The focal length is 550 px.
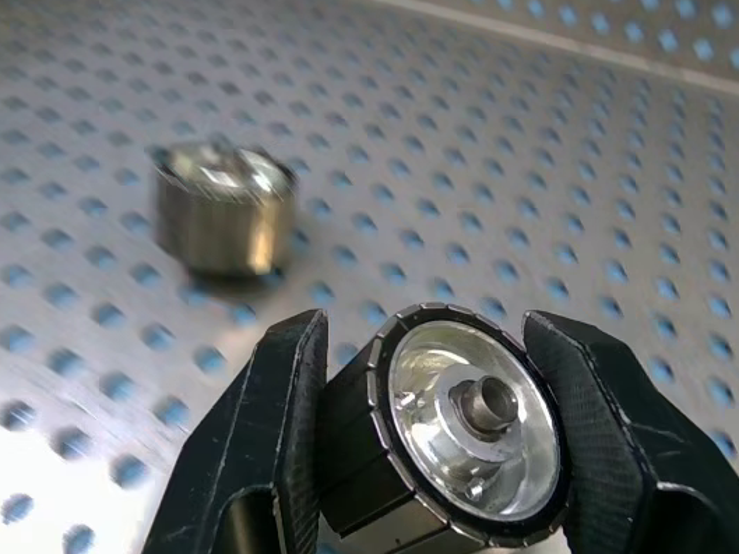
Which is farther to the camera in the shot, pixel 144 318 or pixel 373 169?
pixel 373 169

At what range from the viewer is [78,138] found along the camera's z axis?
196 millimetres

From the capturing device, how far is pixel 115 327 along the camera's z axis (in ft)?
0.48

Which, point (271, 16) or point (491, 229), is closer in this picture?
point (491, 229)

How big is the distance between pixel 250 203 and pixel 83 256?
6.2 centimetres

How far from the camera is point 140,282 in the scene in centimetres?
15.5

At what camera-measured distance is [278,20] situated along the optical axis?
0.27 metres

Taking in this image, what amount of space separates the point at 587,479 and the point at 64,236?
156 millimetres

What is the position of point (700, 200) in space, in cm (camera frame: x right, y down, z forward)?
(12.4, -2.9, 20.9)

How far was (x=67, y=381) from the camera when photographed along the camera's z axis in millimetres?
133

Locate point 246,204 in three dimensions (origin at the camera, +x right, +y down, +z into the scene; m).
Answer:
(-0.030, -0.018, 0.134)

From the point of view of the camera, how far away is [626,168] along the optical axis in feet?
0.71

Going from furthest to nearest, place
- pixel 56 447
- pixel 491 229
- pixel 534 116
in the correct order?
pixel 534 116
pixel 491 229
pixel 56 447

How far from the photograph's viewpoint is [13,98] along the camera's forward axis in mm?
208

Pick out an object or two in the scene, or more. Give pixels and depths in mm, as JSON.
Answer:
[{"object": "metal roller", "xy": [458, 431], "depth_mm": 83}]

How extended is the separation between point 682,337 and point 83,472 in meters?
0.16

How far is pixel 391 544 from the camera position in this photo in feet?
0.28

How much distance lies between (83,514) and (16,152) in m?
0.14
